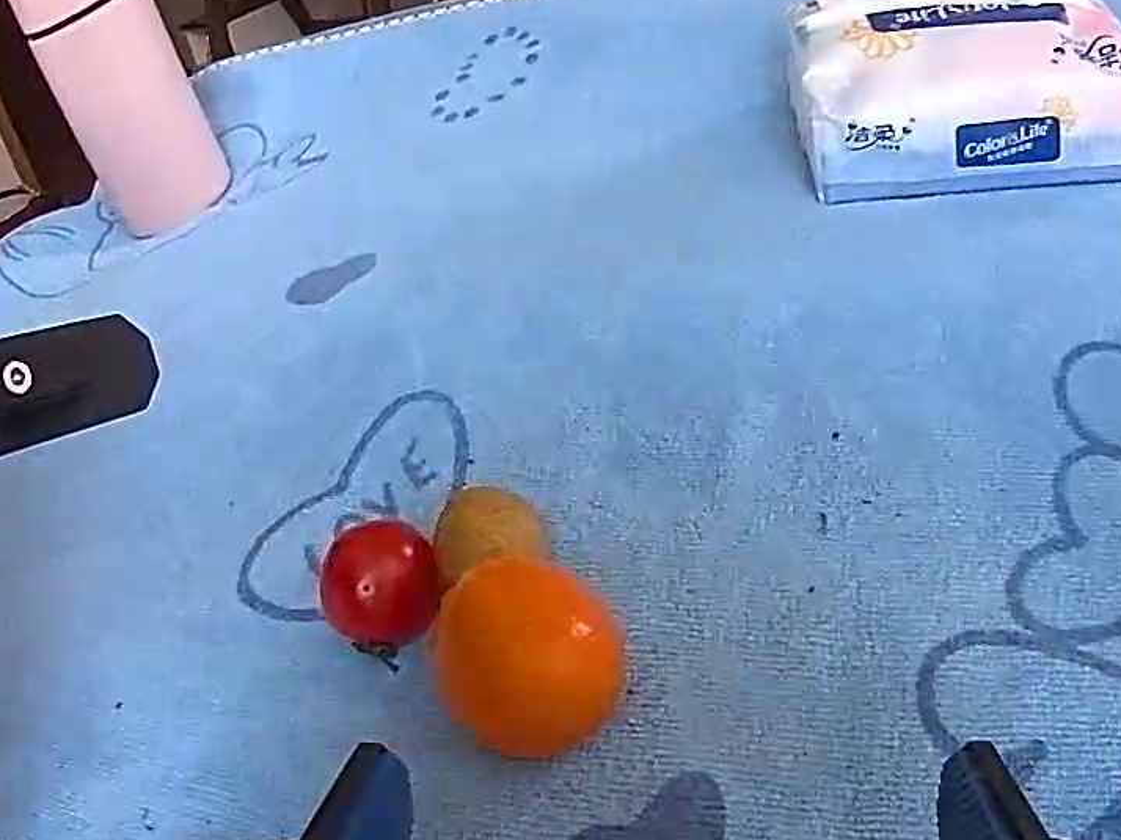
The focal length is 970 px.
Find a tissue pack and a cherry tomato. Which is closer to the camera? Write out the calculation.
Tissue pack: pixel (977, 109), depth ≈ 28.0 cm
Cherry tomato: pixel (380, 583), depth ≈ 20.5 cm
Compare the depths: 20.5 < 28.0
Closer to the camera: cherry tomato
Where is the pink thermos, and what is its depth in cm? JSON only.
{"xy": [121, 101], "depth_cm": 37.6}
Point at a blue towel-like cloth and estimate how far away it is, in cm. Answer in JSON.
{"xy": [757, 368], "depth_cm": 25.8}
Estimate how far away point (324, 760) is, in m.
0.197
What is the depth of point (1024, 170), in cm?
29.2
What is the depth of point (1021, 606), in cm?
19.2
